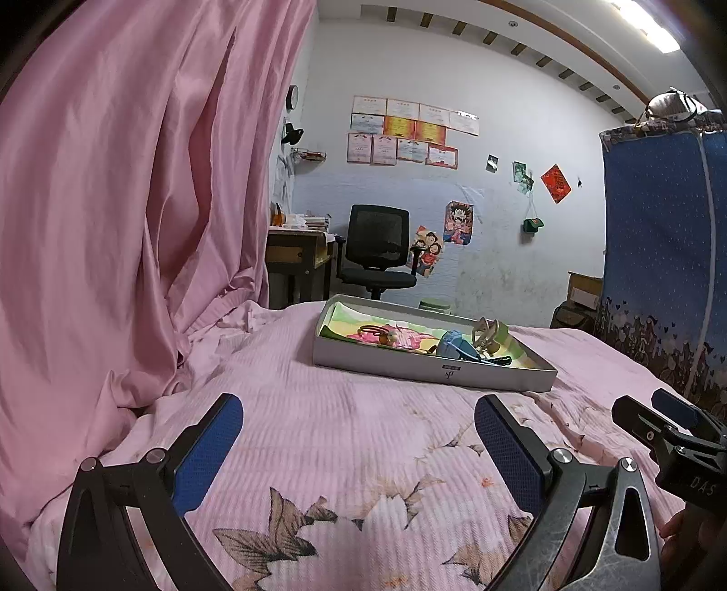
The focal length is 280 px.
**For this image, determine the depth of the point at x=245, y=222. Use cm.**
93.1 centimeters

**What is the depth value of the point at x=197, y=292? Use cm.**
68.1 centimeters

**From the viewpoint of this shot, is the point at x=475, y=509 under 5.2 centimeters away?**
no

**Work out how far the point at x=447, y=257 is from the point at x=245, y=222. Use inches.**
70.2 inches

